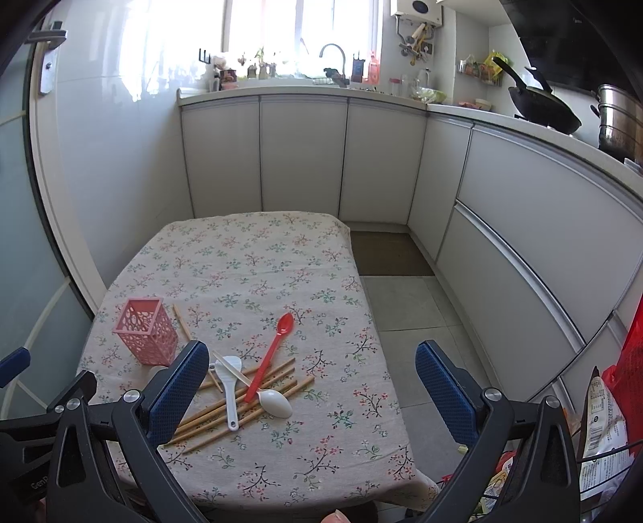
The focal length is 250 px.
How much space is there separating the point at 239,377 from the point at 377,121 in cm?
116.5

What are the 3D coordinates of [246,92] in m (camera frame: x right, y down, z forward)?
(-0.304, -0.812, 0.874)

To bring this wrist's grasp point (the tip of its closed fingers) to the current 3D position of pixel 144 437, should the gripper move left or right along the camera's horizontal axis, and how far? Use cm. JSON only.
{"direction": "left", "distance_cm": 5.0}

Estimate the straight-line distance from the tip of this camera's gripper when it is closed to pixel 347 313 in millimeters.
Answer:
360

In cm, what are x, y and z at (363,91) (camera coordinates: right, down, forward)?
(22.8, -82.0, 89.0)

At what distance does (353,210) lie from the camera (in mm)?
1286

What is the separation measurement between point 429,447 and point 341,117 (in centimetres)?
132.0

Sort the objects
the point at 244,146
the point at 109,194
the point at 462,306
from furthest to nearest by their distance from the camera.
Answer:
the point at 244,146, the point at 462,306, the point at 109,194

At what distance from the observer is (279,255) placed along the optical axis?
2.078ft

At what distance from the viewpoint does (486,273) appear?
2.250 ft

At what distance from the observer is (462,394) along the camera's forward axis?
69 millimetres

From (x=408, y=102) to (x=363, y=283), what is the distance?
902 millimetres

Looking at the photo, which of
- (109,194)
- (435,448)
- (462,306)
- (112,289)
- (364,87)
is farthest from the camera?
(364,87)

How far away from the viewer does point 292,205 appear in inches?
49.49

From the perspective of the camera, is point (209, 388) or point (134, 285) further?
point (134, 285)

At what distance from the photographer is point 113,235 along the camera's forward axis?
0.607 metres

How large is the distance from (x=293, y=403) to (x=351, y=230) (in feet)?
3.801

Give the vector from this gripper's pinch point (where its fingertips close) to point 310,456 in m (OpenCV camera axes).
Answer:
(-0.005, 0.217, 0.141)

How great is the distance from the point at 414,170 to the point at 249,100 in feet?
2.928

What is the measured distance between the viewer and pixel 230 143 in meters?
1.032

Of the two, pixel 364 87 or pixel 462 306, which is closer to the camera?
pixel 462 306

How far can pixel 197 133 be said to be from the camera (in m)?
0.981

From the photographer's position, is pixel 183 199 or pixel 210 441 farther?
pixel 183 199

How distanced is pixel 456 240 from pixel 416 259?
363mm

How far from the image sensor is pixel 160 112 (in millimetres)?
737

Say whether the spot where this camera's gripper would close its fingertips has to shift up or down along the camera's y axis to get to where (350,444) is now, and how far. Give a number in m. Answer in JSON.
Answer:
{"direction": "down", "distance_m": 0.208}

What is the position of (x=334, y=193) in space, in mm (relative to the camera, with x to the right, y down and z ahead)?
(104, -401, 1223)
